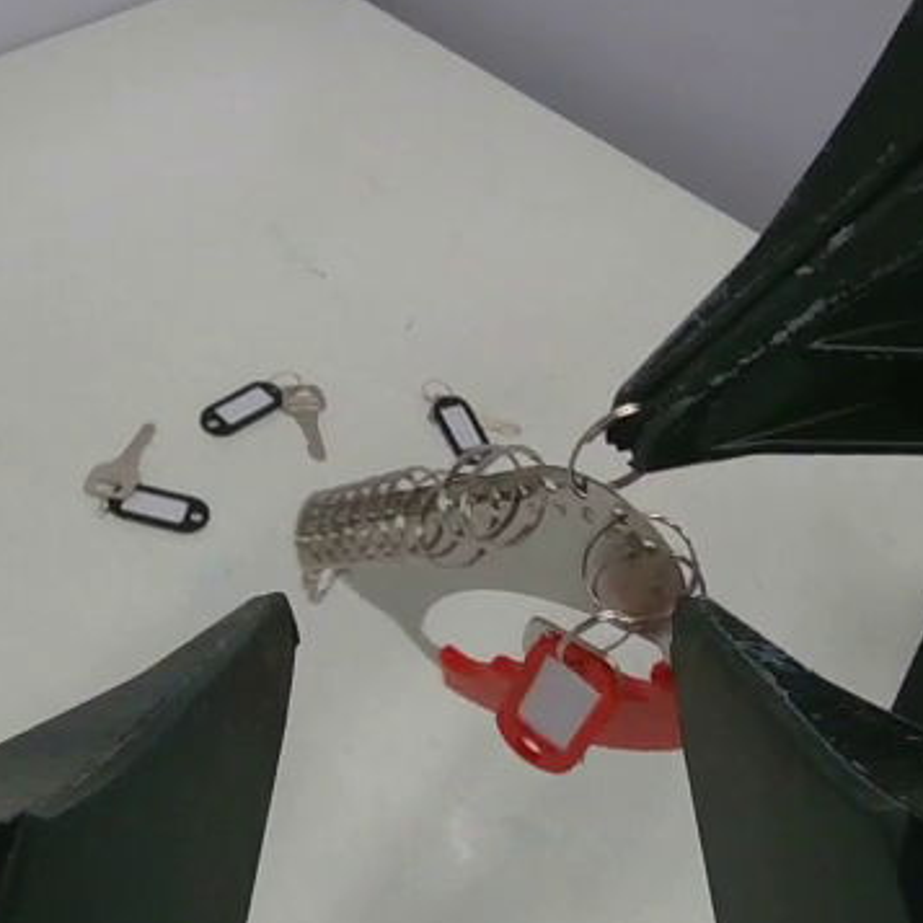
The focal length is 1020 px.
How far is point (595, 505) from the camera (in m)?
0.194
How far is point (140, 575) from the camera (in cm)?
47.2
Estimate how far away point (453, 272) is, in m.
0.656
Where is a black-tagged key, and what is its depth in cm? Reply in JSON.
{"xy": [252, 402], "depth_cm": 54.8}
